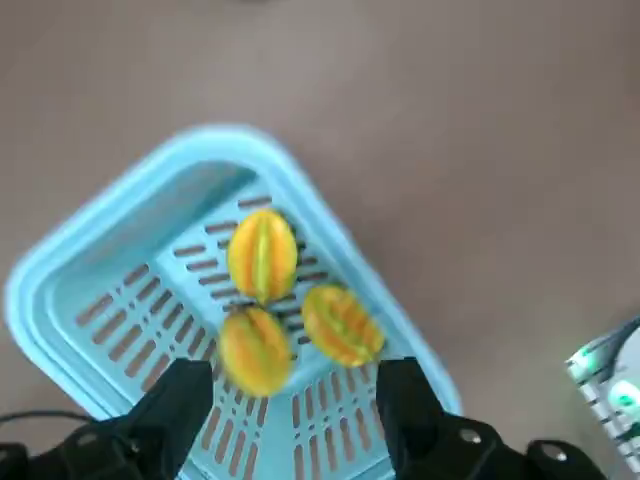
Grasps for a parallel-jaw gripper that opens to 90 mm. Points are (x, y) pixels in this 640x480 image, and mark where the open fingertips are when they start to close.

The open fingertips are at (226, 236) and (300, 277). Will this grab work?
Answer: Yes

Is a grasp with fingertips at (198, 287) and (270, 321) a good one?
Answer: No

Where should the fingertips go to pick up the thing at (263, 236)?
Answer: [[222, 246], [301, 265]]

